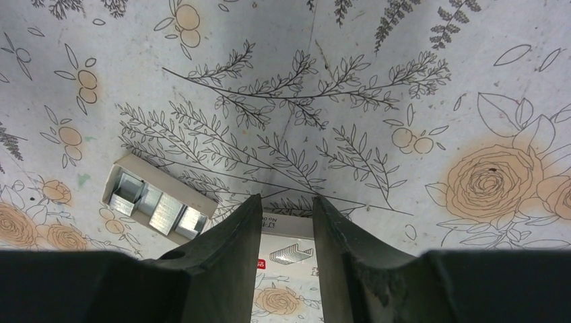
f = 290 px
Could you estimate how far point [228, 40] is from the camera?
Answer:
about 0.122 meters
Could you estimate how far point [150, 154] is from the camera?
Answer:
about 0.153 meters
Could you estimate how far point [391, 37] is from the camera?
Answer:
about 0.113 meters
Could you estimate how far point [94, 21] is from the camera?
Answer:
about 0.125 meters
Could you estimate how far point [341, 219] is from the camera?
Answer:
about 0.106 meters
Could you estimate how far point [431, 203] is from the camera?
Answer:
about 0.144 meters
